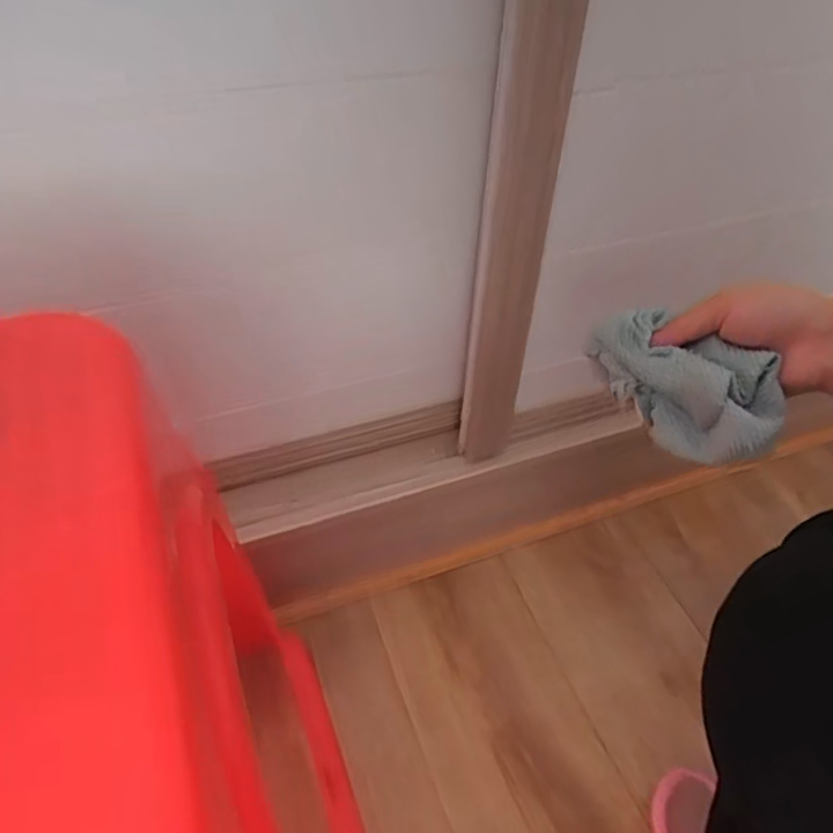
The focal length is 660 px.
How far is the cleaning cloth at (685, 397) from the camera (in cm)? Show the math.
Edges: (586, 348), (783, 424)
Actual size ≈ 13.9 cm
Size in the image = sqrt((783 - 586)^2 + (424 - 348)^2) = 211 px
Distance = focal length * actual size / size in the image = 660 * 13.9 / 211 = 43.5 cm
